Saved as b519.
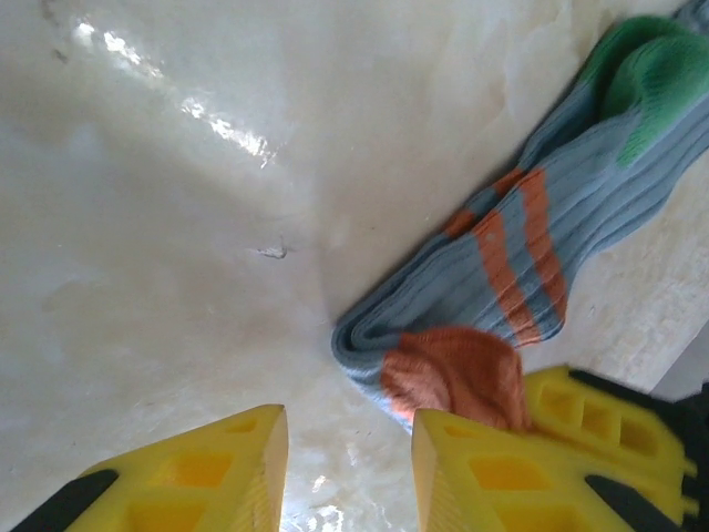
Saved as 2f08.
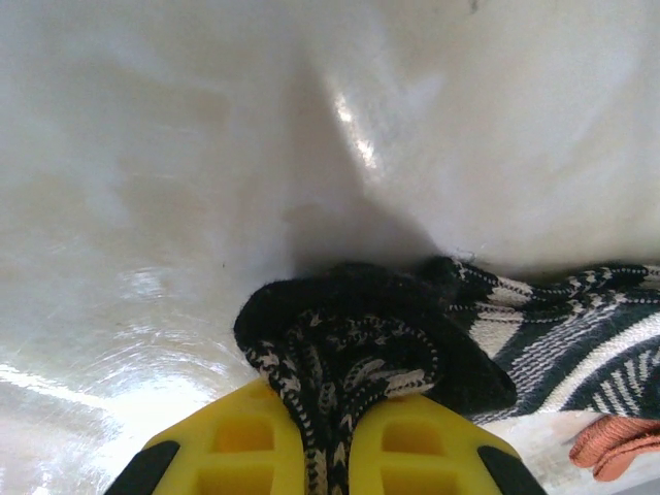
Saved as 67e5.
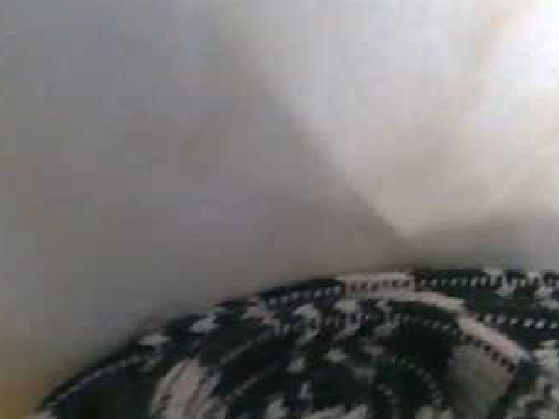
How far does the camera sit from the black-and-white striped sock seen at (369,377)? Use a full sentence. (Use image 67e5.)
From the lens, the black-and-white striped sock seen at (369,377) is about 7 cm away.
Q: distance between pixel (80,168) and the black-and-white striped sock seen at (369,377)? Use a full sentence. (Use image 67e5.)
The real-world distance between pixel (80,168) and the black-and-white striped sock seen at (369,377) is approximately 3 cm.
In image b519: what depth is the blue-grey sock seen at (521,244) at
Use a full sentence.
The distance from the camera to the blue-grey sock seen at (521,244) is 15 cm.
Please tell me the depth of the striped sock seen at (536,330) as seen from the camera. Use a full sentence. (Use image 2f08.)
From where the picture was taken, the striped sock seen at (536,330) is about 10 cm away.
